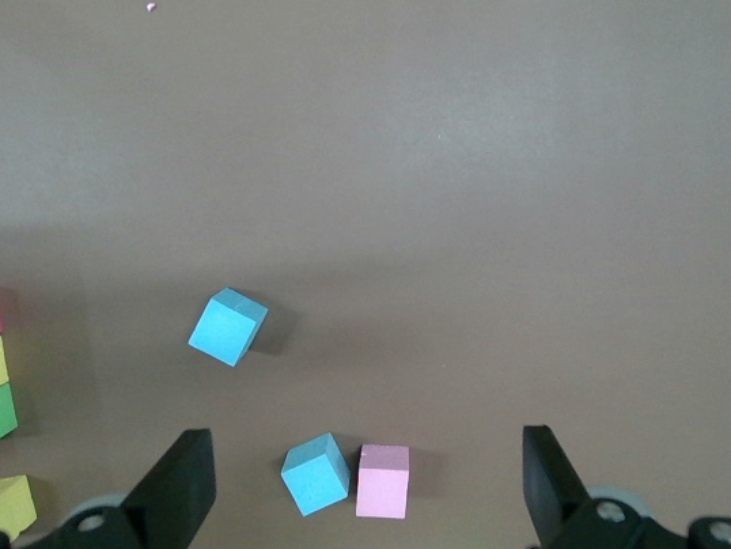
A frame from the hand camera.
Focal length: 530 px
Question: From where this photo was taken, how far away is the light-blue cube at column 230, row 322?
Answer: About 59.2 centimetres.

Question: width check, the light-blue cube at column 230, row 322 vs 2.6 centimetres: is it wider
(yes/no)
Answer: Yes.

